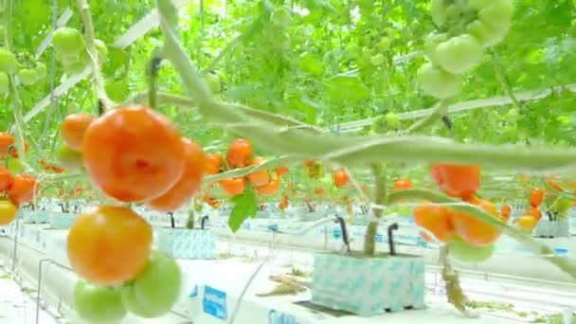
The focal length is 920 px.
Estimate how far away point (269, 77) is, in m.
1.697
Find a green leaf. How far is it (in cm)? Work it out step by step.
Position in the image: (243, 208)
Opposite edges: (232, 231), (252, 189)
Size in pixels = √((252 - 232)² + (231 - 189)²) = 47 px
Physical size ≈ 6.9 cm
Distance = focal length · physical size / size in pixels = 920 · 6.9 / 47 = 135.1 cm
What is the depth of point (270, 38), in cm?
163.9
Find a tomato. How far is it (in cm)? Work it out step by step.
Position in the image: (134, 153)
Opposite edges: (84, 138), (183, 169)
Size in pixels = √((183 - 84)² + (169 - 138)²) = 104 px
Physical size ≈ 7.1 cm
Distance = focal length · physical size / size in pixels = 920 · 7.1 / 104 = 62.8 cm
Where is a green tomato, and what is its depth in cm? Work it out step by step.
Position in the image: (154, 287)
Opposite edges: (135, 315), (173, 260)
Size in pixels = √((173 - 135)² + (315 - 260)²) = 67 px
Physical size ≈ 5.0 cm
Distance = focal length · physical size / size in pixels = 920 · 5.0 / 67 = 68.7 cm
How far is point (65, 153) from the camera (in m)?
0.771
